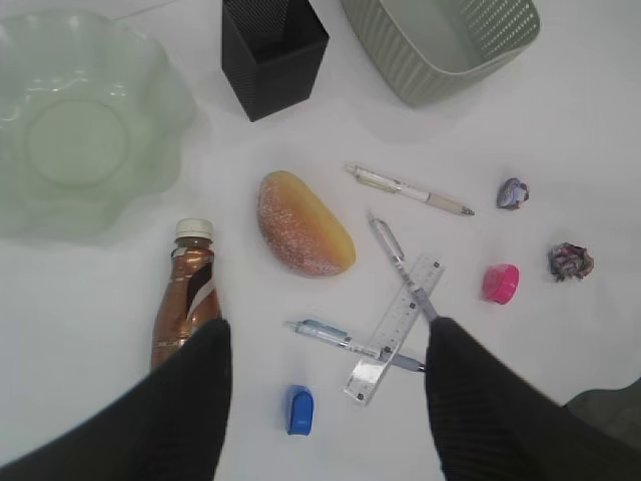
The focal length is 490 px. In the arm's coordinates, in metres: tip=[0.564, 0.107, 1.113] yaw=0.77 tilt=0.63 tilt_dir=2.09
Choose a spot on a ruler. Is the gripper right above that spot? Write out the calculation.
Ruler: pixel (395, 330)
Spot straight below the gripper: (256, 346)
Offset right in the picture ≈ 0.133 m
Offset up in the picture ≈ 0.016 m
Picture right, in the arm's axes = (cos(yaw), sin(yaw)) = (cos(0.77), sin(0.77)) = (0.718, 0.696)
Picture up, in the arm's axes = (-sin(yaw), cos(yaw)) = (-0.696, 0.718)
Move = offset right · picture right + offset up · picture up = 0.133 · (0.718, 0.696) + 0.016 · (-0.696, 0.718) = (0.084, 0.104) m
Goal = tip + move = (0.564, 0.107) + (0.084, 0.104) = (0.648, 0.211) m
Distance to move = √(0.084² + 0.104²) = 0.134 m
Lined up (within 0.02 m)? 0.134 ≥ 0.02, so no
